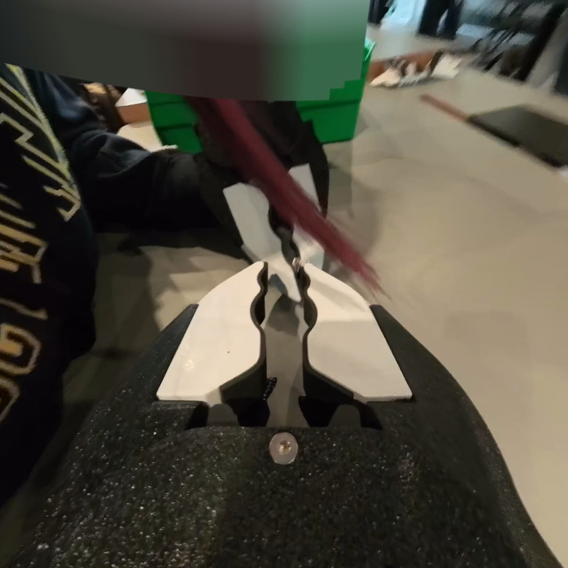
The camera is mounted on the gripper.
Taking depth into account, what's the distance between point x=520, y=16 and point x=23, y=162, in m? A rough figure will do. 4.93
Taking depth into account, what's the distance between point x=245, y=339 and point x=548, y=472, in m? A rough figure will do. 0.17
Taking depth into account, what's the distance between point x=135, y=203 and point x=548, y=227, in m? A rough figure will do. 0.40
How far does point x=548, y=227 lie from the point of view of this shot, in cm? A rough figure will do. 22
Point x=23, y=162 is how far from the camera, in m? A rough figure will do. 0.14
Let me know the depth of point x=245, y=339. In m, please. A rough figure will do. 0.08
